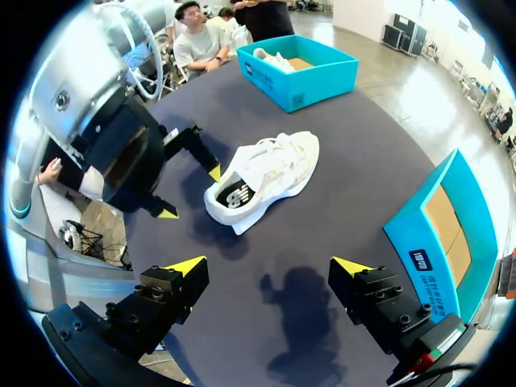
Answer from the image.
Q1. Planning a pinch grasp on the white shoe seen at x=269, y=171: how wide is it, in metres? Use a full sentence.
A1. Side to side, the width of the white shoe seen at x=269, y=171 is about 0.12 metres.

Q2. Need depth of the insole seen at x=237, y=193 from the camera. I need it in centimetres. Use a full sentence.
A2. The depth of the insole seen at x=237, y=193 is 34 centimetres.

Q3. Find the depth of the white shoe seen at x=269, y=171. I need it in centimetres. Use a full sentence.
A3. The depth of the white shoe seen at x=269, y=171 is 30 centimetres.

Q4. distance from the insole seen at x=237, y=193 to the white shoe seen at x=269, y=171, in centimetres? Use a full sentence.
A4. Going straight from the insole seen at x=237, y=193 to the white shoe seen at x=269, y=171 covers 8 centimetres.

